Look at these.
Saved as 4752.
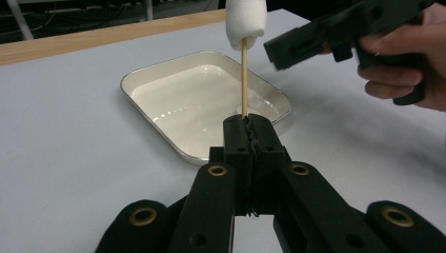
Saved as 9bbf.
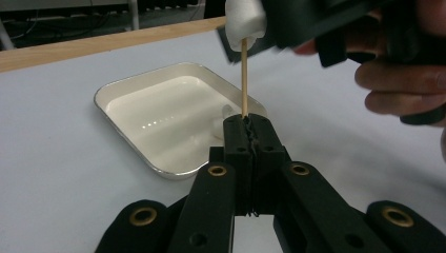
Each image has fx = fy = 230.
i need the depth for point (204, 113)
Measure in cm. 27.4
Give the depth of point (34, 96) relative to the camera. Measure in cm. 25.1
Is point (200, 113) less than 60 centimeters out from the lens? yes
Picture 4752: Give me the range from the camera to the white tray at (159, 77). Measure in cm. 28.5
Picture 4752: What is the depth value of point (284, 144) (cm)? 24.2
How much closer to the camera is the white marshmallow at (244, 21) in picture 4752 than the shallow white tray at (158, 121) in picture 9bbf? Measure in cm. 11.3
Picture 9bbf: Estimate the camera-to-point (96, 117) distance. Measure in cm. 24.4
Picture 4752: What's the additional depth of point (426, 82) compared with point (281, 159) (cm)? 13.6
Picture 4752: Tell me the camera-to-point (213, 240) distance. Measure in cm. 4.8
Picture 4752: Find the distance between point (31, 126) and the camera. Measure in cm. 21.0
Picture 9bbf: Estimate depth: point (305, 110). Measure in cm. 31.7
